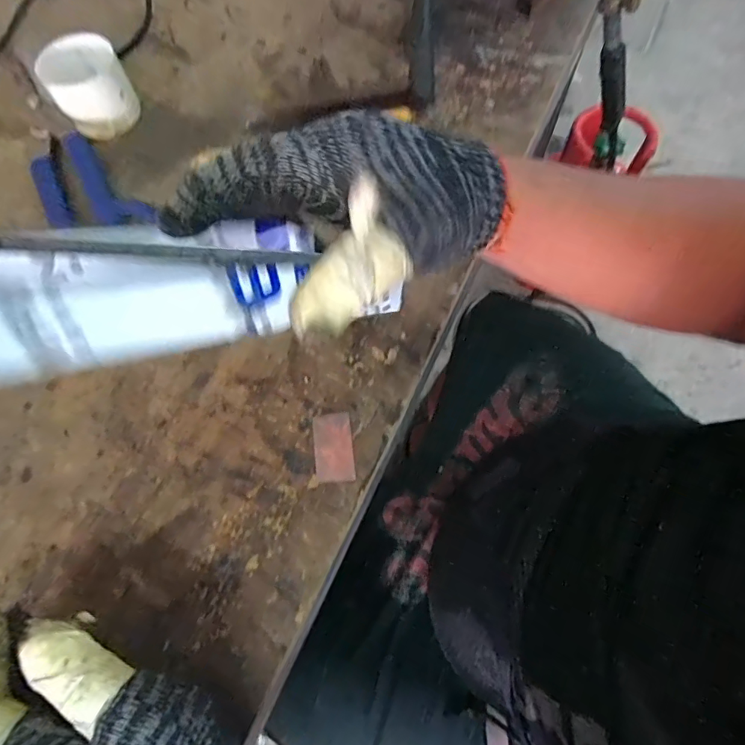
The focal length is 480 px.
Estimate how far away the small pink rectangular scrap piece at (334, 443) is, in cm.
32.0
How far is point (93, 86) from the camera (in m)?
0.39
